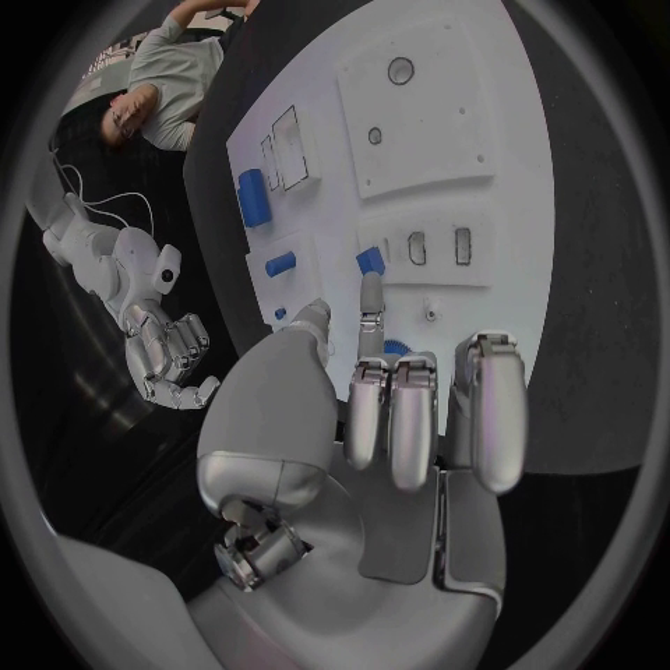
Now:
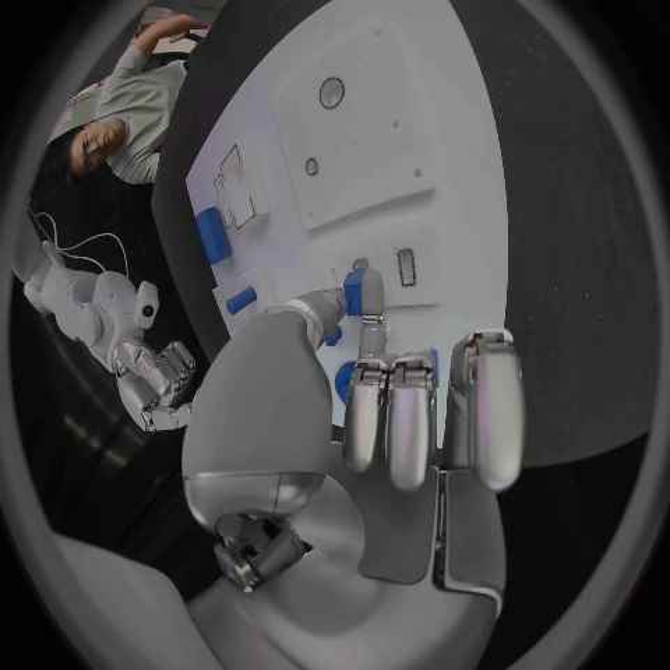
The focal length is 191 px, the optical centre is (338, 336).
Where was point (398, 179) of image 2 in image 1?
[461, 161]
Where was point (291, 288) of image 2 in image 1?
[335, 257]
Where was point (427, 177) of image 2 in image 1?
[489, 164]
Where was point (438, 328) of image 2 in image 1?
[485, 313]
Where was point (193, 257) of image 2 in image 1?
[225, 223]
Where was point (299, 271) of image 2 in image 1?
[347, 240]
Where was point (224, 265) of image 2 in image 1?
[261, 230]
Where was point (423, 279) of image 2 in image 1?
[477, 260]
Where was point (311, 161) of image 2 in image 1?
[375, 130]
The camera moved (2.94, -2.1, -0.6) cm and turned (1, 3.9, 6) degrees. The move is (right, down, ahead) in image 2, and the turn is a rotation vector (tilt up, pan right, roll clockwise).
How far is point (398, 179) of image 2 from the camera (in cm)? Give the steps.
In image 1: (461, 161)
Lens distortion: too large to triangulate
Depth by eye ≈ 11.0 cm
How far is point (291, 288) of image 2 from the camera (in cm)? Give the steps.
In image 1: (335, 257)
Lens distortion: too large to triangulate
Depth by eye ≈ 20.8 cm
